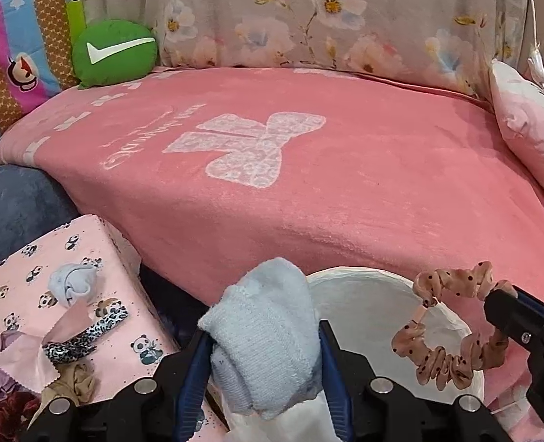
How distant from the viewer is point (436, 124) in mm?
554

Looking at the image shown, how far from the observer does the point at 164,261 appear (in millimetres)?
516

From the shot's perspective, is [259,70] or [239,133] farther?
[259,70]

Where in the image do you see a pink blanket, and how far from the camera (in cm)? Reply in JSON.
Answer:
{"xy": [308, 166], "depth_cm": 42.9}

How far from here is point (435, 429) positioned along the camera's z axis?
0.184 ft

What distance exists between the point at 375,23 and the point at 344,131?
17.68 inches

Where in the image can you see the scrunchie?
(450, 352)

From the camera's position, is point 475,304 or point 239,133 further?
point 239,133

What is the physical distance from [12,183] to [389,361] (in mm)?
917

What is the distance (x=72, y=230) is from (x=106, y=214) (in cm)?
12.9

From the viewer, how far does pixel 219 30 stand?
88.1 cm

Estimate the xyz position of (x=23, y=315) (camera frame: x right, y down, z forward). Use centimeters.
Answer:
(-32.1, 11.2, 27.8)

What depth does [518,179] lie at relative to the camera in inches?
16.67

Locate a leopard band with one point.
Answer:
[87,338]

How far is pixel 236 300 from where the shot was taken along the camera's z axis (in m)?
0.107

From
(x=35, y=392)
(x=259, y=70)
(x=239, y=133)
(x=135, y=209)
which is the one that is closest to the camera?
(x=35, y=392)

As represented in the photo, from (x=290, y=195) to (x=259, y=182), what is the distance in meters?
0.048

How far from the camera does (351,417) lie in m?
0.063

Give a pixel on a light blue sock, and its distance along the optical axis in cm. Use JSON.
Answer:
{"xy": [264, 328], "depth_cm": 10.0}

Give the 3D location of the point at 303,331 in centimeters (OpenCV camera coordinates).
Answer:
(1.2, 3.9, 10.2)

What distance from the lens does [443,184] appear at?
40.0 centimetres

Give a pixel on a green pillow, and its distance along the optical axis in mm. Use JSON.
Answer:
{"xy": [114, 51], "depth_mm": 902}

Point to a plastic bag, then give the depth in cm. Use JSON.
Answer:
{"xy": [362, 294], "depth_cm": 32.7}
